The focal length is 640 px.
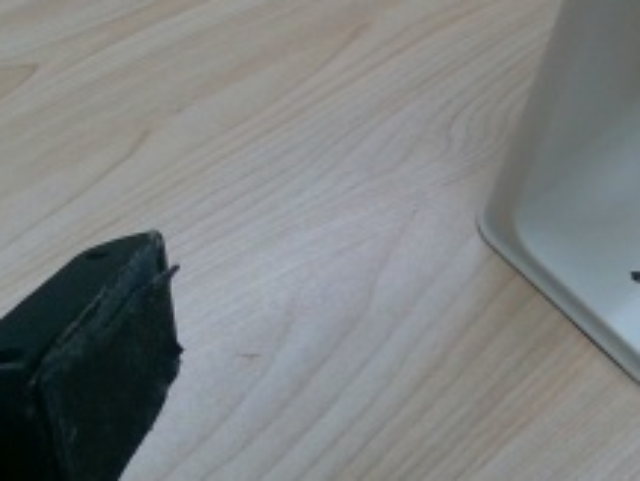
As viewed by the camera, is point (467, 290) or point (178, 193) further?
point (178, 193)

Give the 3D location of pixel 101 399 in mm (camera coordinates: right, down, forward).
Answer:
(-27, 20, 82)

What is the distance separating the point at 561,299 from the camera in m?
0.217

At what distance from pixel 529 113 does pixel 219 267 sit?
0.117 metres

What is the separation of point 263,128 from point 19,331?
0.201m

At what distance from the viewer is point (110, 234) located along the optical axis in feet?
0.793

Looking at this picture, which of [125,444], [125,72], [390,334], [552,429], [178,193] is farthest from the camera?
[125,72]

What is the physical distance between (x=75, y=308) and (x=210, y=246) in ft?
0.511

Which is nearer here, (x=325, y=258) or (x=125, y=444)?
(x=125, y=444)

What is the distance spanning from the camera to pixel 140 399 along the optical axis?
0.093 metres

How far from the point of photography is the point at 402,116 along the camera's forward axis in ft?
0.897

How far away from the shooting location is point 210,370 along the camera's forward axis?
0.211 m

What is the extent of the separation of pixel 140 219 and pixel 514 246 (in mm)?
138

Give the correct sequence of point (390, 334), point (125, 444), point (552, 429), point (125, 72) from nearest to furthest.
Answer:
point (125, 444) → point (552, 429) → point (390, 334) → point (125, 72)

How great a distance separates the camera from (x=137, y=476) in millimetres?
192

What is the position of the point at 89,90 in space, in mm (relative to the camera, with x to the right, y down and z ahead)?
(-96, -63, 283)

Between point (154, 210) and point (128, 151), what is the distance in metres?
0.032

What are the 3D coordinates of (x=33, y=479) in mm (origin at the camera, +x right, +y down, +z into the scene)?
(-32, 27, 73)

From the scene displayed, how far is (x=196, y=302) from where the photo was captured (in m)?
0.225

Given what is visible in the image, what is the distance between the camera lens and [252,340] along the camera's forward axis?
0.216m

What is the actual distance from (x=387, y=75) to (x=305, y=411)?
0.517 feet

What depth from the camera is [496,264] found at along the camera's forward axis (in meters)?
0.231

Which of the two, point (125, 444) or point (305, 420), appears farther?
point (305, 420)
